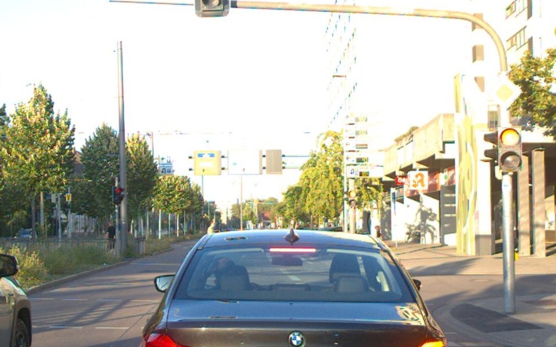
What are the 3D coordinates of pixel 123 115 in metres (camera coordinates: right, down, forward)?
(-7.44, -2.62, 44.73)

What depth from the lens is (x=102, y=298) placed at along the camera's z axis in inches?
757

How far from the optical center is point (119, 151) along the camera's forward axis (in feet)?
169

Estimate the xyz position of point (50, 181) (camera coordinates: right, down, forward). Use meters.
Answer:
(-8.39, 0.29, 34.25)

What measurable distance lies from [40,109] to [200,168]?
1618 inches

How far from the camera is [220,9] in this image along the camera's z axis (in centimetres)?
1662

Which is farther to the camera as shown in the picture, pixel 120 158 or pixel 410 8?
pixel 120 158

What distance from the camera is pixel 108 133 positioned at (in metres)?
51.8

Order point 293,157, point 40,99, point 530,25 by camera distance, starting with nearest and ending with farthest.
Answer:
1. point 40,99
2. point 530,25
3. point 293,157

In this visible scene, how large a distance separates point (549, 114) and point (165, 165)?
1743 inches

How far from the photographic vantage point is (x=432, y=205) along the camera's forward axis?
62996 millimetres

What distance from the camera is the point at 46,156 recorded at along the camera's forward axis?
1329 inches

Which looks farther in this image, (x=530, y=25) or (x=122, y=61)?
(x=530, y=25)

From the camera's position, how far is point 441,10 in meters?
16.7

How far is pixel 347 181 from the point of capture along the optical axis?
46.0 m

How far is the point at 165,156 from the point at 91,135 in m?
23.5

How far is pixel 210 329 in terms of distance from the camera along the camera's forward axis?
14.9 ft

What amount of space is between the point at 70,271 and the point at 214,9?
1294 cm

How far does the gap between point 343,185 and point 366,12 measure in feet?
112

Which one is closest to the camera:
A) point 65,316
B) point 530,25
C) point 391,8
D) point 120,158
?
point 65,316

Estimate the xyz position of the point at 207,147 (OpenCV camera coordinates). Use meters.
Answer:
(-5.74, -1.97, 75.41)

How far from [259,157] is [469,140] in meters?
33.3

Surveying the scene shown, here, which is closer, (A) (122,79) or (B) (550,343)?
(B) (550,343)
